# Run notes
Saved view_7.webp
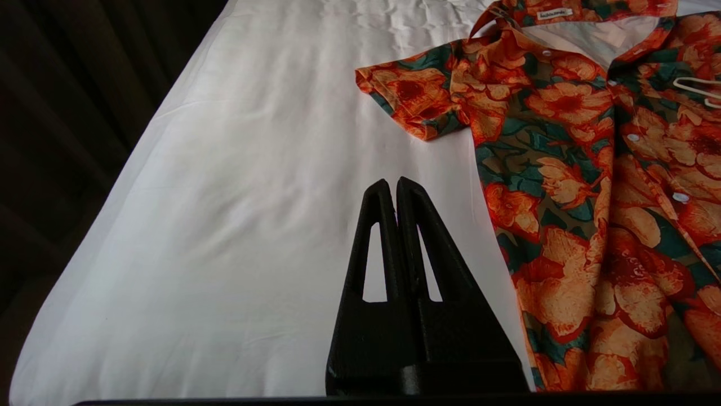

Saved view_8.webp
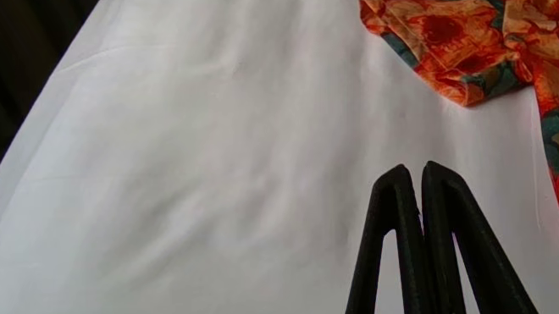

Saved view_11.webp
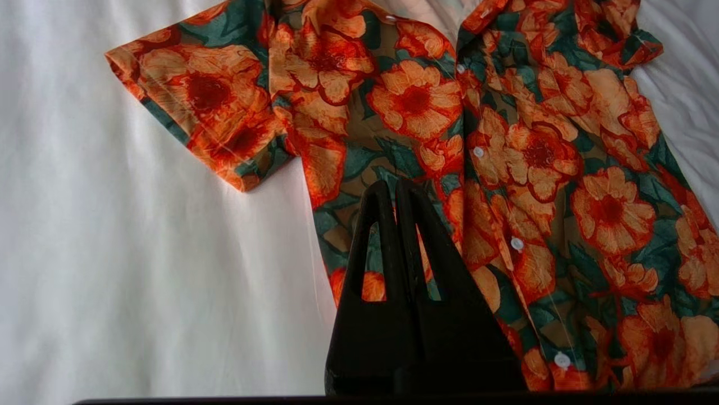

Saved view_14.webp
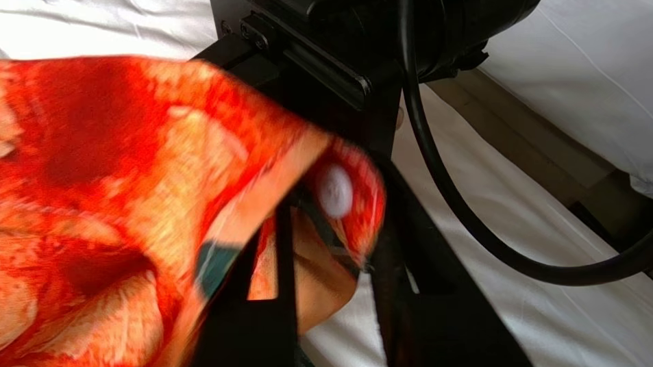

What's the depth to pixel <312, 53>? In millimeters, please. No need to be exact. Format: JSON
{"value_mm": 157}
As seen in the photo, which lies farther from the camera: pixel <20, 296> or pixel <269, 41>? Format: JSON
{"value": "pixel <269, 41>"}
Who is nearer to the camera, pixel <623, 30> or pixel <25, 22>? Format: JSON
{"value": "pixel <25, 22>"}
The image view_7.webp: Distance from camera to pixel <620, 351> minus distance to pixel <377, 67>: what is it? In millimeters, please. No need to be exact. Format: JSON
{"value_mm": -253}
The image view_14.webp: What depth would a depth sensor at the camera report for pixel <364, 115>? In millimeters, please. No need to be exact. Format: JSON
{"value_mm": 155}
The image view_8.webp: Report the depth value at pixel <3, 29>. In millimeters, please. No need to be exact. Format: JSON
{"value_mm": 1218}
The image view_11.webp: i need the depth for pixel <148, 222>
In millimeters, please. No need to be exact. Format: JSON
{"value_mm": 273}
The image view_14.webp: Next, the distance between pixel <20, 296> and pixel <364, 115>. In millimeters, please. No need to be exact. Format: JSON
{"value_mm": 117}
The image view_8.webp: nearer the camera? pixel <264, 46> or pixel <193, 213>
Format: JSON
{"value": "pixel <193, 213>"}
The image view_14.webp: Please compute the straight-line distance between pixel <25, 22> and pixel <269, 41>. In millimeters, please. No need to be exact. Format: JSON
{"value_mm": 358}
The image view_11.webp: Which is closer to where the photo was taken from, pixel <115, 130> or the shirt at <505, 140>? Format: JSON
{"value": "pixel <115, 130>"}
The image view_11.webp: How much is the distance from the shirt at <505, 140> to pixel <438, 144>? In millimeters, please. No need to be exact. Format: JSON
{"value_mm": 91}
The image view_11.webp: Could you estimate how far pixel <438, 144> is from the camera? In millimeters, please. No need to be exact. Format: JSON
{"value_mm": 372}
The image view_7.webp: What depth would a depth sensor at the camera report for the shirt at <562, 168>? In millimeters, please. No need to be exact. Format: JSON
{"value_mm": 375}
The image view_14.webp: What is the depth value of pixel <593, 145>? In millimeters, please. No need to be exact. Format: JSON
{"value_mm": 892}
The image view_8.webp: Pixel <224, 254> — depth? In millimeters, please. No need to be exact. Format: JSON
{"value_mm": 321}
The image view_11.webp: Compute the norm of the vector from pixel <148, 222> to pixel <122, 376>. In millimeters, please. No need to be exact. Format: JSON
{"value_mm": 107}
